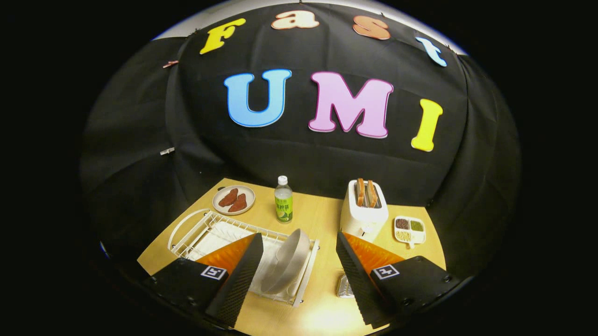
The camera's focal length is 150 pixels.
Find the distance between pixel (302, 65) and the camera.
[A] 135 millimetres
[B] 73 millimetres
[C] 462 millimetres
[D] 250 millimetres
C
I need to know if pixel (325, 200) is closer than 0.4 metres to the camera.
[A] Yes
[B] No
B
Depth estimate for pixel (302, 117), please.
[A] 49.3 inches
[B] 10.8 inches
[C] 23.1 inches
C
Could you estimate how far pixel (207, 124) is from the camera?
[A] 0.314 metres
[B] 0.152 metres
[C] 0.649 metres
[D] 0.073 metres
C
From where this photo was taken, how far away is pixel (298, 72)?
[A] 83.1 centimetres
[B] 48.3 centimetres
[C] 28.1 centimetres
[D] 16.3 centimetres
B
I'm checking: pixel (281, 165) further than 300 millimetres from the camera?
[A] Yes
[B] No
A
